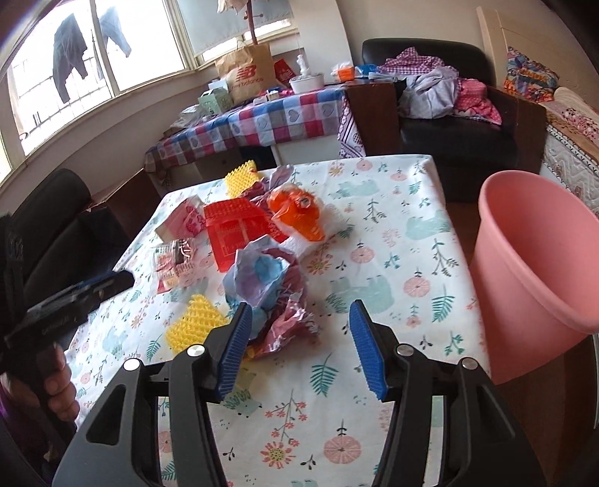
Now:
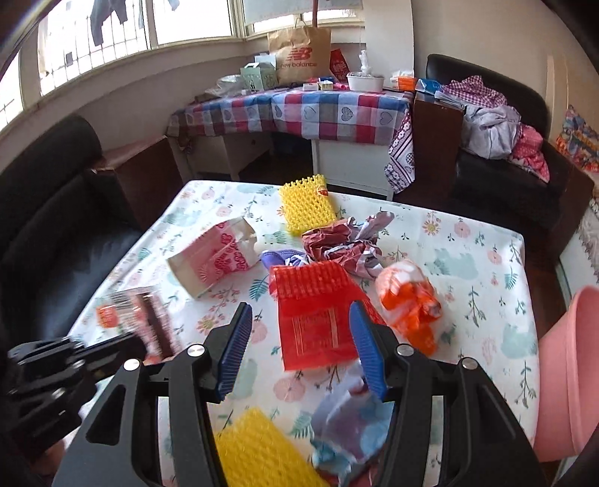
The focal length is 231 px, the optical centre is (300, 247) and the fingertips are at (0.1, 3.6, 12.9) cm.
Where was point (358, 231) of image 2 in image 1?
[269, 184]
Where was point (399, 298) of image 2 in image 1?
[278, 202]
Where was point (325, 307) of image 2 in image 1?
[235, 219]
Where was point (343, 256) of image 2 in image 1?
[259, 201]
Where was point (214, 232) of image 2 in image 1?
[181, 206]
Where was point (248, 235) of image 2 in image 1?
[201, 204]
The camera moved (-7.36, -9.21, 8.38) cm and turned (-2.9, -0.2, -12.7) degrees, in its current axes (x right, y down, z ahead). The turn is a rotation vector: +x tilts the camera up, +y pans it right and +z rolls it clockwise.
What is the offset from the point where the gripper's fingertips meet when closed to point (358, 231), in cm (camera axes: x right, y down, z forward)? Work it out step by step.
Match in image 1: (269, 184)
Lens distortion: small
With the camera's turn undone = (269, 184) rotated by (2.9, 0.2, 12.7) degrees = (285, 166)
Shift in x = 285 - 358 = -73 px
Pixels from centre = 285 - 300 = -15 px
Depth = (focal length · move right - pixels from centre · move ahead) / shift = (231 · (-7.36) - (-15) · 8.38) / (-73) = (-1700.16 - (-125.7)) / (-73) = -1574.46 / (-73) = 21.6 cm
Right of the camera = (x - centre x) · depth / focal length = (358 - 300) · 21.6 / 231 = 5.4 cm
Down from the camera = (y - centre y) · depth / focal length = (231 - 247) · 21.6 / 231 = -1.5 cm
From the fingertips = (right, down, depth) - fingertips = (5.4, -1.5, 21.6) - (0.1, 3.6, 12.9) = (5.3, -5.1, 8.7) cm
Would closing now pinch that exact spot? no
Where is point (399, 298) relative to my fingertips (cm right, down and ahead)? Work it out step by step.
Match in image 1: (278, 202)
Lens distortion: small
With the camera's turn undone = (278, 202) rotated by (2.9, 0.2, 12.7) degrees = (290, 186)
Shift in y = 186 - 298 = -112 px
Pixels from centre = 186 - 247 = -61 px
Depth = (focal length · move down - pixels from centre · move ahead) / shift = (231 · (-9.21) - (-61) · 8.38) / (-112) = (-2127.51 - (-511.18)) / (-112) = -1616.33 / (-112) = 14.4 cm
Right of the camera ≈ 6.8 cm
Down from the camera ≈ 3.5 cm
From the fingertips = (right, down, depth) - fingertips = (6.8, 3.5, 14.4) - (0.1, 3.6, 12.9) = (6.7, -0.1, 1.5) cm
Would closing now pinch that exact spot? no
